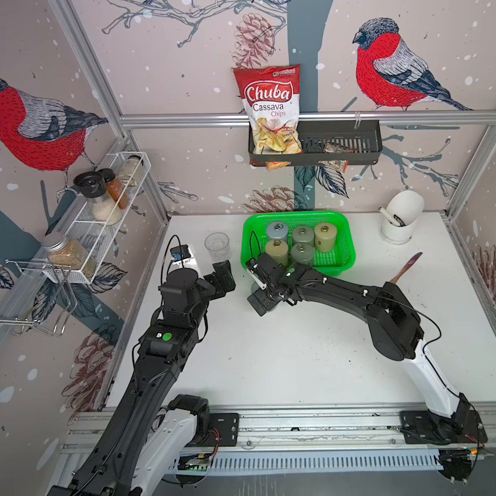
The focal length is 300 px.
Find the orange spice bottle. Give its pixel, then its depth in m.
(114, 187), 0.763 m
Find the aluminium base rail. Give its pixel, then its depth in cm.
(318, 428), 75.7 cm
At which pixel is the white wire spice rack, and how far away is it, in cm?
(75, 254), 62.3 cm
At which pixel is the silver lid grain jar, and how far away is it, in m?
(69, 254), 0.611 m
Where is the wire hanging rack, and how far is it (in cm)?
(58, 266), 60.8 cm
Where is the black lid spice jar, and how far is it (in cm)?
(92, 185), 68.9 cm
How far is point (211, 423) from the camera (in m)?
0.742
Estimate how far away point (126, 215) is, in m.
0.806
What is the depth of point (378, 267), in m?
1.058
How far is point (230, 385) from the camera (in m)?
0.857
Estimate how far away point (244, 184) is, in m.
1.181
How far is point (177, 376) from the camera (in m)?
0.524
